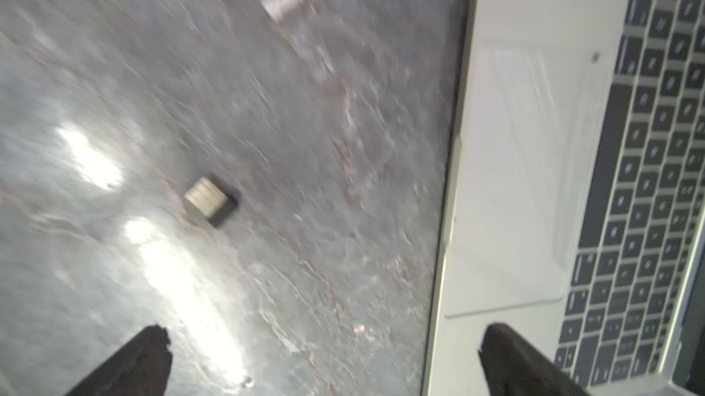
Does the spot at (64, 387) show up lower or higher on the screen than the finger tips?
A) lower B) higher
A)

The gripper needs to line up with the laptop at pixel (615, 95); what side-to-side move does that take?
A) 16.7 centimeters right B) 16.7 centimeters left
A)

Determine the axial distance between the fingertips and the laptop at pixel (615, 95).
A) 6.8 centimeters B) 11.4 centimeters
B)

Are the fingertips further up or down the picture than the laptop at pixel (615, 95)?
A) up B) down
B)

